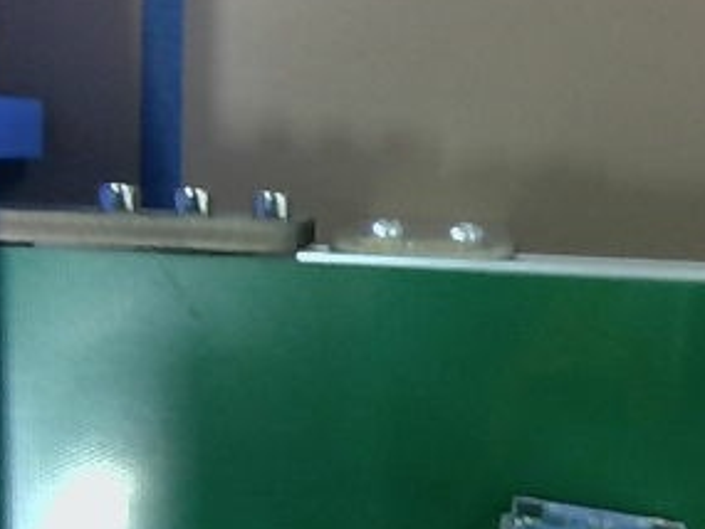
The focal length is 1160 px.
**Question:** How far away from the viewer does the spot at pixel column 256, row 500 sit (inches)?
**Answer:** 9.0 inches.

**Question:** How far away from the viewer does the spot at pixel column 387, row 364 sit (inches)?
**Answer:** 8.8 inches.

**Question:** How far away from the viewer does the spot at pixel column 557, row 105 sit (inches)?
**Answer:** 10.6 inches.

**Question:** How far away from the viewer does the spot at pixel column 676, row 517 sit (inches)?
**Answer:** 8.6 inches.

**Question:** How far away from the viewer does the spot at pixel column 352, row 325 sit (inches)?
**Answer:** 8.8 inches.

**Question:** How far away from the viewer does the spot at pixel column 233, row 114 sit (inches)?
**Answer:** 11.1 inches.

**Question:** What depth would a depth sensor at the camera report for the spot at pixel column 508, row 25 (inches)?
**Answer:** 10.6 inches.

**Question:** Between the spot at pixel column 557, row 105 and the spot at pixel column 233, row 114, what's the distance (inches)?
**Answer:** 3.0 inches.

